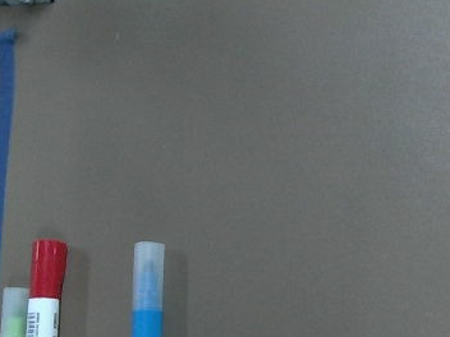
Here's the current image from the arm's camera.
**Is the strip of image to the left of the red cap at x=47, y=267 wider than the strip to its right?**
no

**Suppose the image is cut down the middle and the two halves trade places. Would the red cap at x=47, y=267 then sit in the left-hand half?**
no

